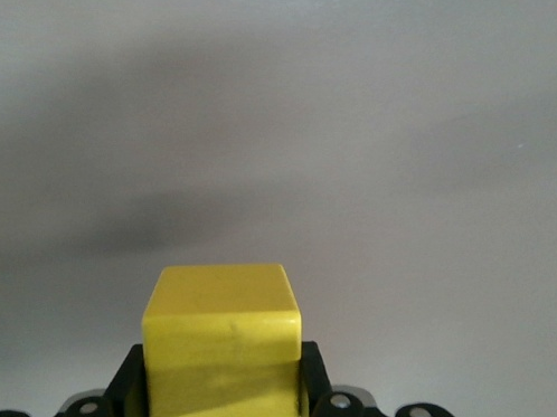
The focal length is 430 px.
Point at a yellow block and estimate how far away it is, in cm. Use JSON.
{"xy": [222, 323], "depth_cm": 13.2}
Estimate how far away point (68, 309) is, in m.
0.396
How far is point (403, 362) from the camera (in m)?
0.425
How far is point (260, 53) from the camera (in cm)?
30.1
